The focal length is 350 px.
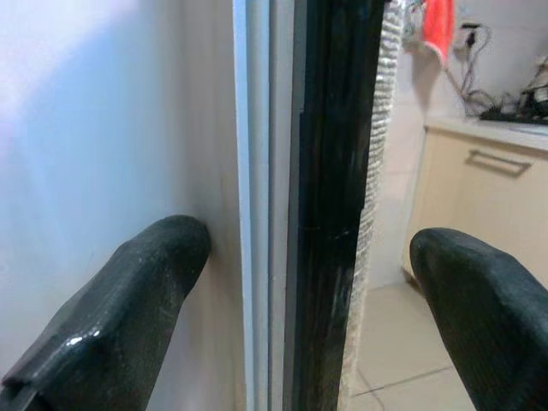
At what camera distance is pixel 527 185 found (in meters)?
0.890

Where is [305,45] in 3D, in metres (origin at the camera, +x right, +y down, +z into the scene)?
(0.006, -0.031, 0.068)

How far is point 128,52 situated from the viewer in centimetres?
8.8

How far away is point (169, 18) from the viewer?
0.090 meters

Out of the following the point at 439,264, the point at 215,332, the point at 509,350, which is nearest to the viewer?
the point at 509,350

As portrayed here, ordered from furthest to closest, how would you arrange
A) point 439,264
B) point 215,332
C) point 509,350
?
point 215,332 → point 439,264 → point 509,350

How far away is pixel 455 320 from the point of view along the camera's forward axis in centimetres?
7.8

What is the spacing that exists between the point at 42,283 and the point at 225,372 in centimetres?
6.3

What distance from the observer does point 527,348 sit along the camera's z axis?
5.7cm

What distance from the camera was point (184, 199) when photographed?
0.325ft

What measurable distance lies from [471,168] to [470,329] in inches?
43.66

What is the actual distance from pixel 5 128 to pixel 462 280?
0.110 meters

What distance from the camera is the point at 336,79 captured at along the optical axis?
0.226 ft

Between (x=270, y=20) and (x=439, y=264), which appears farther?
(x=439, y=264)

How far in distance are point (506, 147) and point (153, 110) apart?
1072 millimetres

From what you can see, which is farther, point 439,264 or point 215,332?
point 215,332

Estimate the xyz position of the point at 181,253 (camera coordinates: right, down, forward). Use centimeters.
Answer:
(-2.3, 1.1, 8.2)

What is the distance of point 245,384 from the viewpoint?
0.110 m

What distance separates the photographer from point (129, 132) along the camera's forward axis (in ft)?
0.290

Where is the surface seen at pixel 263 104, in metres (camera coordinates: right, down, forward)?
(-0.003, -0.021, 0.074)

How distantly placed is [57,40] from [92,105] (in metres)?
0.016

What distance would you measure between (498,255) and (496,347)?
0.065ft
